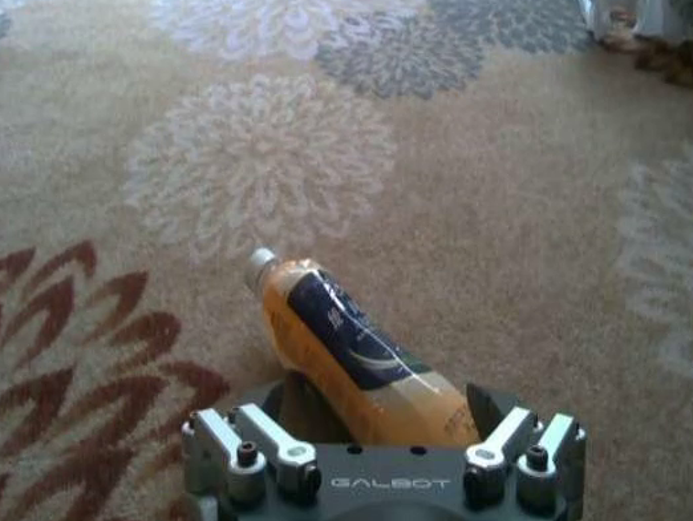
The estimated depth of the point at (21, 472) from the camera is 298 millimetres.
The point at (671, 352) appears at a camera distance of 342 millimetres.
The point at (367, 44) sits 724 millimetres from the camera.
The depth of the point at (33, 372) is 345 millimetres.
